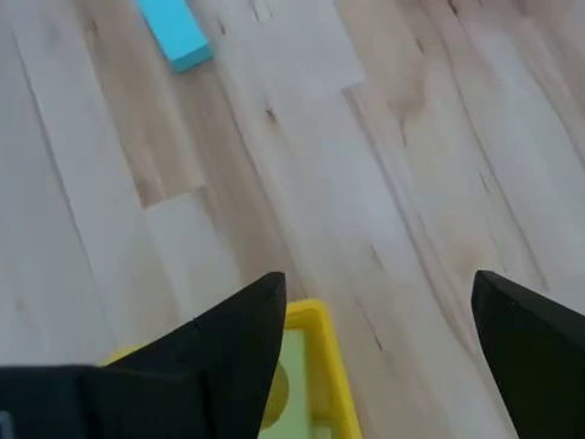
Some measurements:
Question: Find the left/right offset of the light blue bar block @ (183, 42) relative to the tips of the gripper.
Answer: It's 4.6 in to the left.

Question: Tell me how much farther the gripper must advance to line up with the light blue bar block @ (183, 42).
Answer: The light blue bar block @ (183, 42): 7.7 in.

